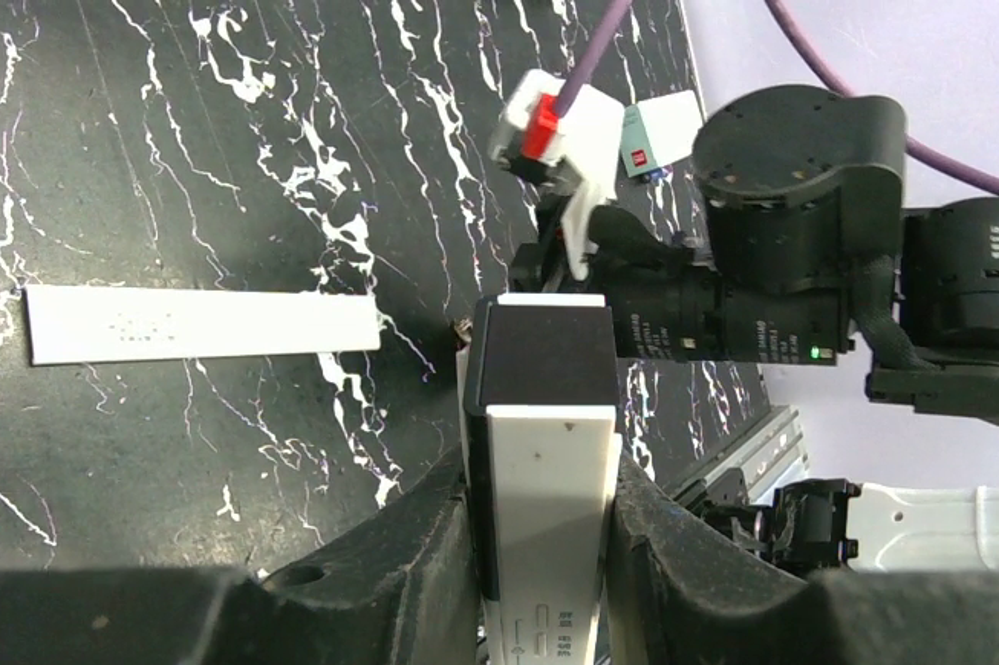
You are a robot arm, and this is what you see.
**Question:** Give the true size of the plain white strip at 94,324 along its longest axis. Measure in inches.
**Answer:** 5.9 inches.

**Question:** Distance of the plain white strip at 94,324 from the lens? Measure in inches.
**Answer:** 9.8 inches.

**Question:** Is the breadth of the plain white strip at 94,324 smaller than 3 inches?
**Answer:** Yes.

